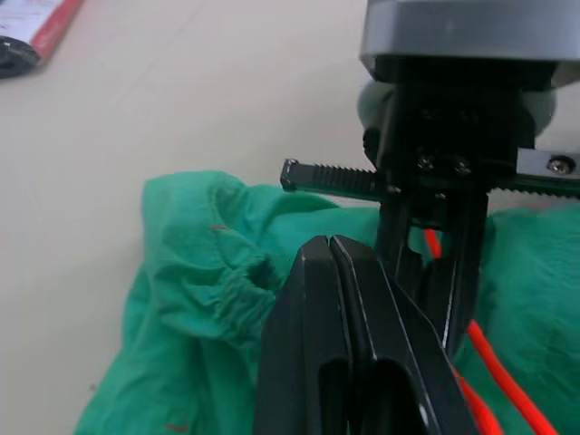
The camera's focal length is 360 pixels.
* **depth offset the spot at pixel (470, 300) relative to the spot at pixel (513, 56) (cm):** 3
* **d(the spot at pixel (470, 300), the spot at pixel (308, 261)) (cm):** 5
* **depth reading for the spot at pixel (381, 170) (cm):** 12
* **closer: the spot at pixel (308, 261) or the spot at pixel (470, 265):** spot at pixel (308, 261)
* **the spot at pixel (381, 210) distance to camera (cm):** 12
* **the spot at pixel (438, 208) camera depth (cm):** 12
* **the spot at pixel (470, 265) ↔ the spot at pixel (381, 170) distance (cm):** 4
